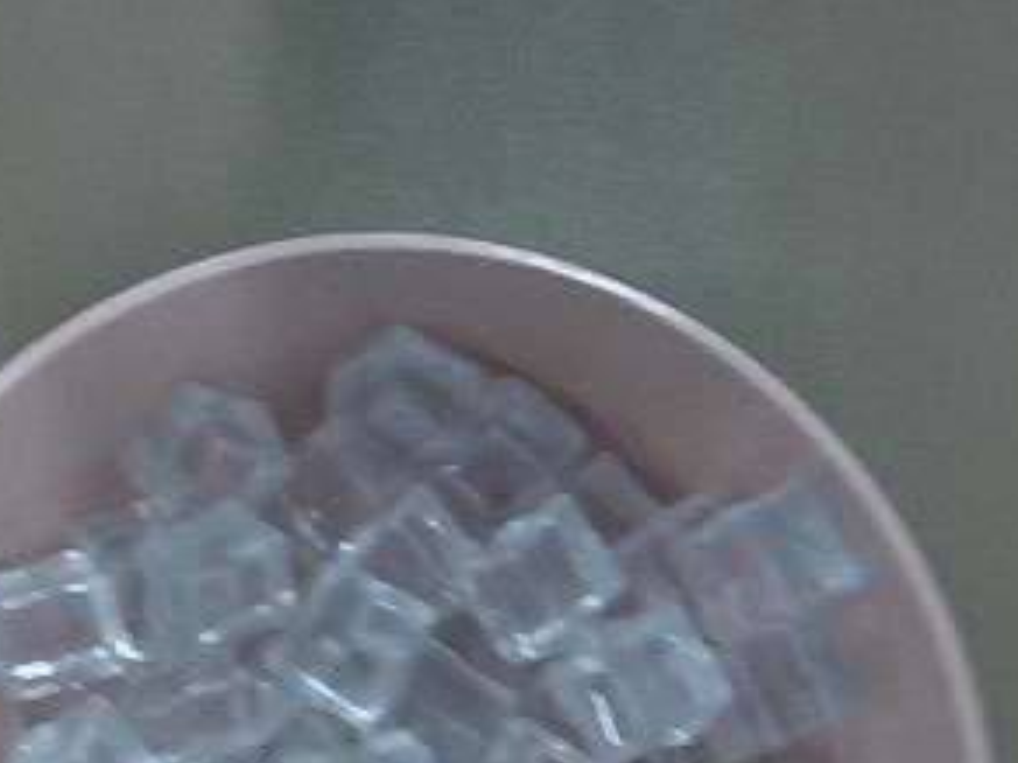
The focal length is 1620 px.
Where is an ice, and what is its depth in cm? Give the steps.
Pixel: (50, 621)
Edges: (35, 565), (68, 687)
Size in the image = √((68 − 35)² + (687 − 565)²) = 126 px
Actual size ≈ 2.4 cm
Depth = focal length × actual size ÷ size in the image = 1620 × 2.4 ÷ 126 = 30.9 cm
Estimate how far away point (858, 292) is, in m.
0.385
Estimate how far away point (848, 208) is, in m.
0.389
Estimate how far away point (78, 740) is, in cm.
30.2
